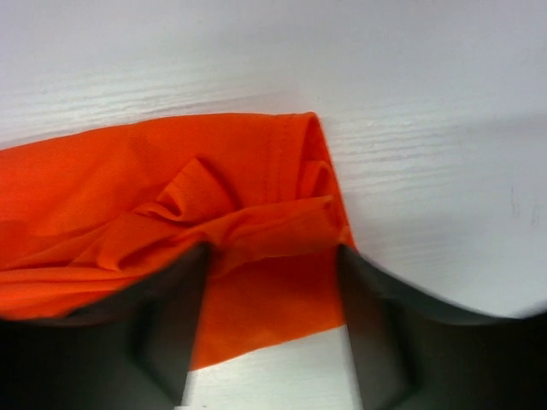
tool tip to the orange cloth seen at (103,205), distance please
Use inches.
The gap is 3 in.
